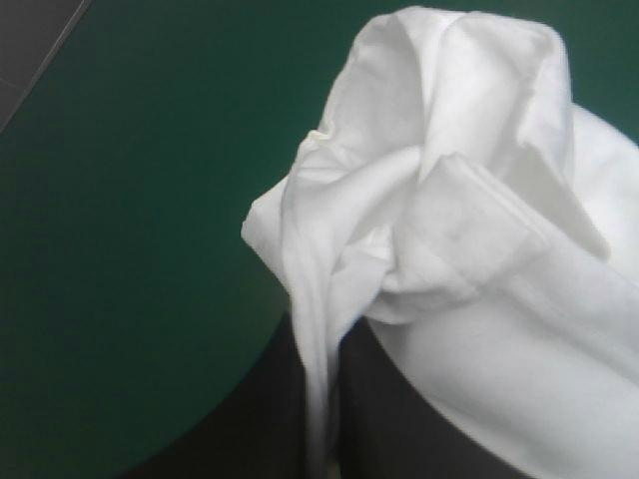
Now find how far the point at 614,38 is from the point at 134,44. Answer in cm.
37.3
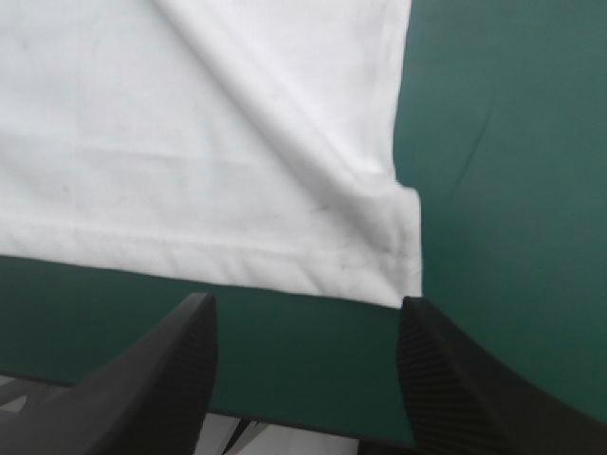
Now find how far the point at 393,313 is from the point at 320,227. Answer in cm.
5.0
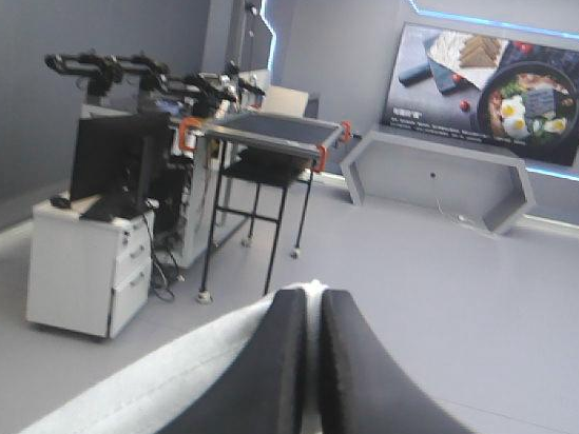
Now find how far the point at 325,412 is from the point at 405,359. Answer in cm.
273.5
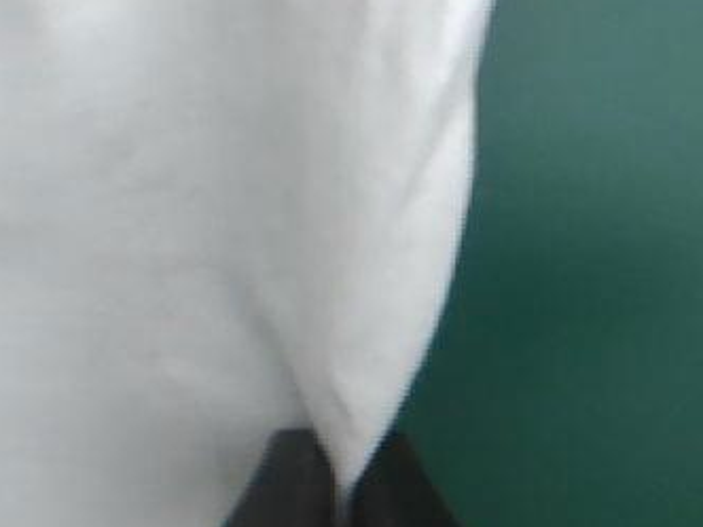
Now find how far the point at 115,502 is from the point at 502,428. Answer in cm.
5.5
